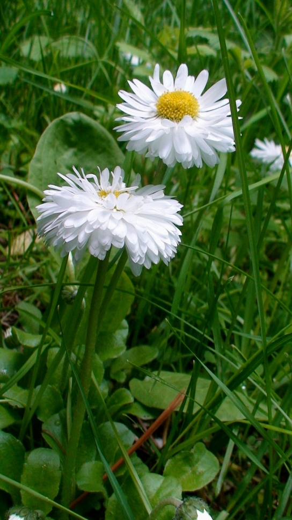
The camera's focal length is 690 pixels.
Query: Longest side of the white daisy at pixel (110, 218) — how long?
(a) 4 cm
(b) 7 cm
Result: a
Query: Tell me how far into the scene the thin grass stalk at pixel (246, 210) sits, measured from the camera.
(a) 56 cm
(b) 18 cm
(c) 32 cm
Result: b
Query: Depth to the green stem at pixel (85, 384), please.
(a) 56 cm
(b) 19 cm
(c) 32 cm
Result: b
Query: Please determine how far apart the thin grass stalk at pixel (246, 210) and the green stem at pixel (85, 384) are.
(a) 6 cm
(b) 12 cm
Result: a
